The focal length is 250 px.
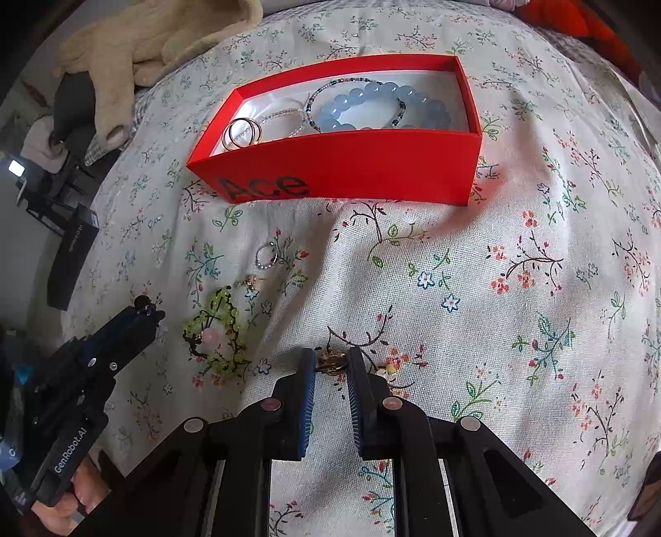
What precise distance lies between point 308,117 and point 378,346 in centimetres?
13.8

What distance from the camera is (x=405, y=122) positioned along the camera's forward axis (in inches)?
4.51

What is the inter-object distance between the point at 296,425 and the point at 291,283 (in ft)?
0.279

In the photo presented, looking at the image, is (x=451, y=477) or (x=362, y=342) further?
(x=362, y=342)

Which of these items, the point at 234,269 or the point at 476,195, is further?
the point at 234,269

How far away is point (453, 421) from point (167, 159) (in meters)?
0.387

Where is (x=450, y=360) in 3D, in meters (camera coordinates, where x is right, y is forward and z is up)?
(0.059, 0.114, -0.034)

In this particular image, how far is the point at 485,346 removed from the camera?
11.1 centimetres

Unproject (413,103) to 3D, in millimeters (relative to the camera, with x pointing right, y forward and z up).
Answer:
(48, 113, 110)

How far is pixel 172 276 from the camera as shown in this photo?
0.614ft

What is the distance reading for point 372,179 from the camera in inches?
5.08

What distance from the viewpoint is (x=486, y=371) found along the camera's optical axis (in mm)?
108

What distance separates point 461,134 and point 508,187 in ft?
0.211

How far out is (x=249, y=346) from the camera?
0.500 feet

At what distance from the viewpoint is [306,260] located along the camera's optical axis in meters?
0.143

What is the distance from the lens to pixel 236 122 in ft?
0.531

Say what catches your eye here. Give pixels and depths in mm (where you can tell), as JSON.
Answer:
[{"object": "silver ring", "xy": [265, 256]}, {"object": "small gold earring", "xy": [330, 364], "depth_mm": 127}, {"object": "black box", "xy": [74, 252]}, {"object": "small gold charm", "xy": [247, 282], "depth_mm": 166}, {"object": "green bead bracelet", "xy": [217, 330]}, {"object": "blue bead bracelet", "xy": [380, 105]}]

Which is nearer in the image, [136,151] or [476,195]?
[476,195]
